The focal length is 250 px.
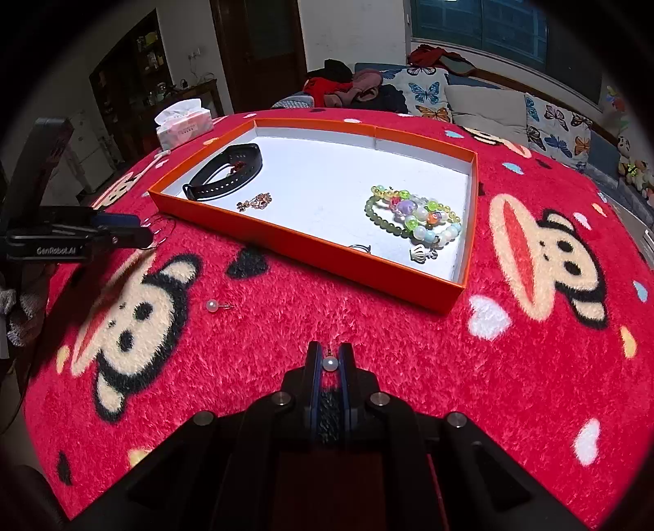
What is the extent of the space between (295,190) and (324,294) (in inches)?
4.58

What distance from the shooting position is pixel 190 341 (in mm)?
134

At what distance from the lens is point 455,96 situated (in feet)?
3.66

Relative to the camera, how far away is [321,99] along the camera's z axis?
112.4cm

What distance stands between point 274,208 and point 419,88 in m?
1.65

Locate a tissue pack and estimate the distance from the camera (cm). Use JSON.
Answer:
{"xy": [184, 123], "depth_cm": 37.1}

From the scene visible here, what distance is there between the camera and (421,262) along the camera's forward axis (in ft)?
0.52

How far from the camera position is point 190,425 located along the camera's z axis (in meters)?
0.06

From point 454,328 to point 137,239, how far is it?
0.812 ft

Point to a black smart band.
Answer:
[228,172]

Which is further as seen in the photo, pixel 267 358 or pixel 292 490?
pixel 267 358

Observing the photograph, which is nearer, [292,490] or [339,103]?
[292,490]

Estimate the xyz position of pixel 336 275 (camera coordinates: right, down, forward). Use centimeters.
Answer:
(0.6, -0.4, 15.9)

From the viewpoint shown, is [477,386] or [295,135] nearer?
[477,386]

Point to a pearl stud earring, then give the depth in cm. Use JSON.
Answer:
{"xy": [328, 363], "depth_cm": 12.3}

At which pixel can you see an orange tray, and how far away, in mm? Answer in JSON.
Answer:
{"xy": [310, 249], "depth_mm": 147}

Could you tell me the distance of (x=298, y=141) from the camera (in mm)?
290

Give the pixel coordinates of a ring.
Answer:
(359, 247)

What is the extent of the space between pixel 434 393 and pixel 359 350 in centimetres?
4.6

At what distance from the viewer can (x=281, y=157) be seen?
267 millimetres

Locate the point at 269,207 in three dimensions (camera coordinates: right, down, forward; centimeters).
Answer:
(-5.0, -6.5, 20.6)

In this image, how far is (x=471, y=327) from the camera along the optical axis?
0.13 m
